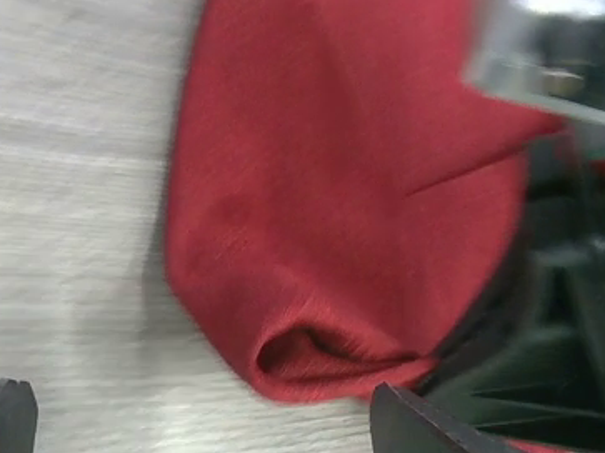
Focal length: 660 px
how far left-right is the cloth at (x=345, y=194) relative to the hand
Answer:
right by 5.9 centimeters
Along the approach direction, how far must the gripper still advance to reach the cloth at (x=345, y=194)?
Answer:
13.8 centimeters
